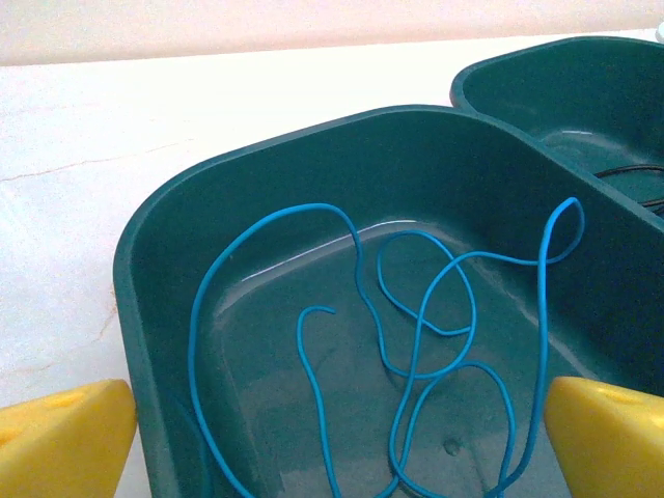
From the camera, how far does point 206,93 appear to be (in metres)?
0.334

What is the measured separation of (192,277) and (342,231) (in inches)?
2.90

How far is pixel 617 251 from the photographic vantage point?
13.2 centimetres

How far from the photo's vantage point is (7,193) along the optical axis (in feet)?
0.812

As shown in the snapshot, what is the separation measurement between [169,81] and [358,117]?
0.255 m

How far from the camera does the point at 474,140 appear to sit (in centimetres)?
16.3

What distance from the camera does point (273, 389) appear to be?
0.159 metres

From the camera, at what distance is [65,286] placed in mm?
198

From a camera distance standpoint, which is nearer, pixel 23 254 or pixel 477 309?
pixel 477 309

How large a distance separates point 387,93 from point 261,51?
0.153 m

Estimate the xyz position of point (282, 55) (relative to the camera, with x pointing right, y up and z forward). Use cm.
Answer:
(-4.8, 18.4, 38.7)

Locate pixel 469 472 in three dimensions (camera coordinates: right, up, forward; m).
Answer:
(0.047, -0.077, 0.139)

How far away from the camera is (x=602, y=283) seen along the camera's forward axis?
14.0cm

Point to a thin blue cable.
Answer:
[419, 342]

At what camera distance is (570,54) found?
0.816ft

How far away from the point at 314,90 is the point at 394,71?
0.080 m

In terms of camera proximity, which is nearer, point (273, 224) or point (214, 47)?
point (273, 224)

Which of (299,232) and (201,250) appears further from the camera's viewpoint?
(299,232)
